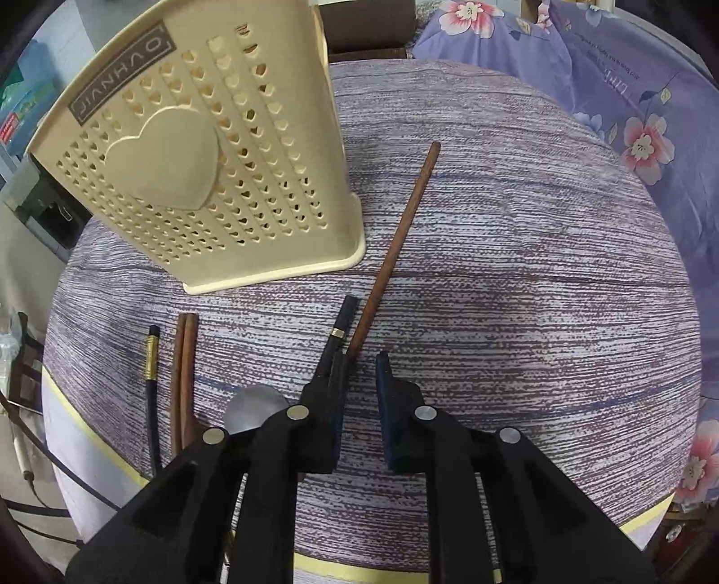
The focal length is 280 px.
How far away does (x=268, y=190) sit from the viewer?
105mm

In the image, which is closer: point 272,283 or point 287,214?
point 287,214

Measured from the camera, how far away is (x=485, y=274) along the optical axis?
0.474 feet

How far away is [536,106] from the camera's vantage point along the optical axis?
0.218 metres

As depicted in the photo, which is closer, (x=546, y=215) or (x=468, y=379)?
(x=468, y=379)

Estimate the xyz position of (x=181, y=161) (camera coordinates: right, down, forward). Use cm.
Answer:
(-6.7, -4.8, 7.9)

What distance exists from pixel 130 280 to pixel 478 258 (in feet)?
0.935

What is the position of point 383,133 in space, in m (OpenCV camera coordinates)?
(0.021, -0.141, 0.220)

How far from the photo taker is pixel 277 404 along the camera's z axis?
0.127 meters

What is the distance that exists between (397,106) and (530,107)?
0.158 meters

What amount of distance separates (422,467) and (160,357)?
7.06 inches

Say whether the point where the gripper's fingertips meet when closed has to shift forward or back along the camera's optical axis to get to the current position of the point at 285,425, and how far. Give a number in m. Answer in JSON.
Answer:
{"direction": "back", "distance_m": 0.058}

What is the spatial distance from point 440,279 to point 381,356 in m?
0.058

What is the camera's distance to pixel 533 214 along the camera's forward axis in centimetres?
15.8

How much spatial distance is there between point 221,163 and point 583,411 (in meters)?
0.203

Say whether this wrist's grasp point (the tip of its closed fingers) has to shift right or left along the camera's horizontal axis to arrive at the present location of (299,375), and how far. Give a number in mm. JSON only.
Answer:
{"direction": "left", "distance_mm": 33}

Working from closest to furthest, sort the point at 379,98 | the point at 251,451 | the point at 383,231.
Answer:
the point at 251,451 < the point at 383,231 < the point at 379,98

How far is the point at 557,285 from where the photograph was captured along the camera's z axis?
0.133 m

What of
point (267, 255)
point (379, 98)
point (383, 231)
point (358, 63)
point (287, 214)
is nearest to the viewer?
point (287, 214)

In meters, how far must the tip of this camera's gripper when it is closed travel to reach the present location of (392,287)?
0.047

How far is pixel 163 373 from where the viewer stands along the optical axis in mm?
146

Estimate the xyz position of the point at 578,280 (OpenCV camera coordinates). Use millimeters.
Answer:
(135, -6, 132)

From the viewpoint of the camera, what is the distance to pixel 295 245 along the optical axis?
141 millimetres

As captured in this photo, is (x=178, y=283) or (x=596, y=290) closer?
(x=596, y=290)

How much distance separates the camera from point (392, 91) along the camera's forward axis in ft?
0.865

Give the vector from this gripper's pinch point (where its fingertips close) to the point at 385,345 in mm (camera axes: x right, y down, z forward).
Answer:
(12, -9, 7)

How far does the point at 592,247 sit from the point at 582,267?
23mm
